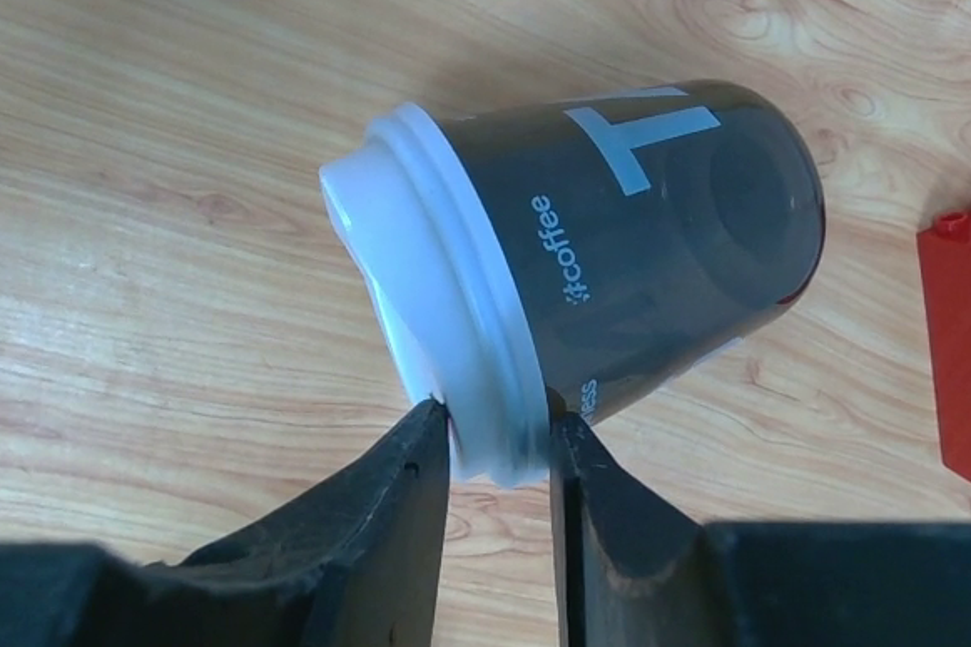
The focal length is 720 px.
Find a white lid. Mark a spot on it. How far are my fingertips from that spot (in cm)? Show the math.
Where the fingertips would meet: pixel (497, 419), depth ≈ 14.9 cm
White lid: pixel (411, 226), depth ≈ 13.3 cm
Ahead = object depth - fingertip depth = 13.3 - 14.9 = -1.6 cm
Right of the fingertips ≈ -1.5 cm
Down from the fingertips ≈ -3.8 cm
Straight-line distance = √(ahead² + right² + down²) = √((-1.6)² + (-1.5)² + (-3.8)²) = 4.4 cm
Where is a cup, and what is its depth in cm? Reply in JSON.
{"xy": [579, 234], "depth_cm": 14.1}
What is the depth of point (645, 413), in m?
0.24
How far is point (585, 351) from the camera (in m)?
0.14
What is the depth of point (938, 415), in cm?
26.8
